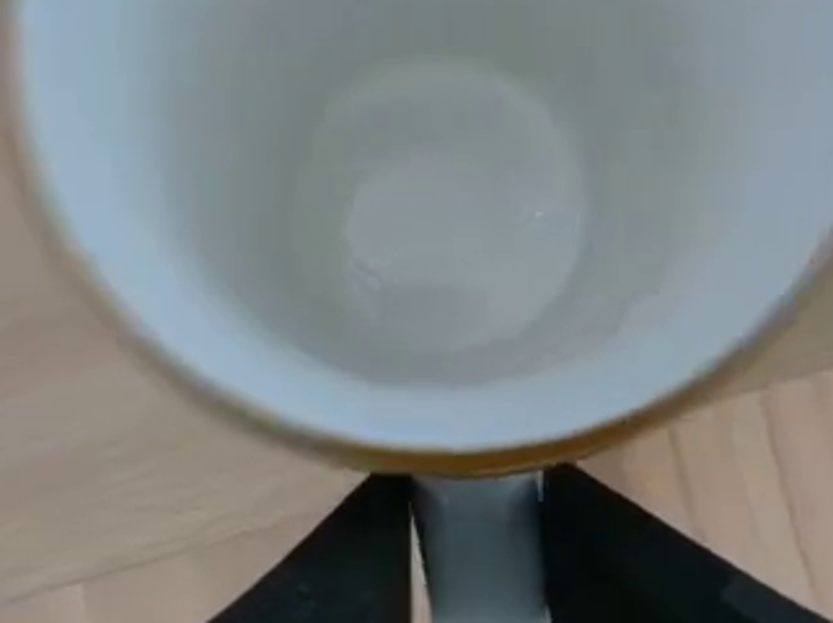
> I want to know how far the handle at pixel (477, 513) is from the camera. Roughly is fine.
98 millimeters
> Give me the side offset to the handle at pixel (477, 513), measured from the fingertips. Roughly is fine.
left by 2 millimeters
